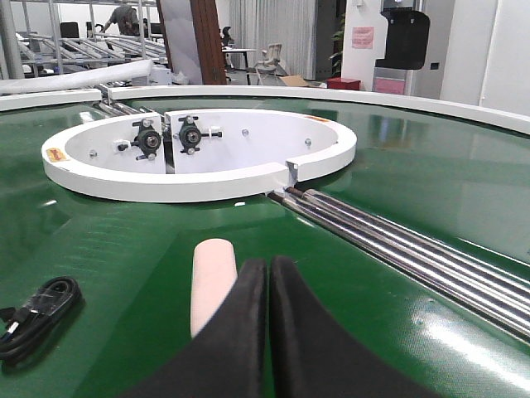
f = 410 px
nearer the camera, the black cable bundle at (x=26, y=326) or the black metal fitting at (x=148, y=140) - The black cable bundle
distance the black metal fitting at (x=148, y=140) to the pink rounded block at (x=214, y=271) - 76.2 cm
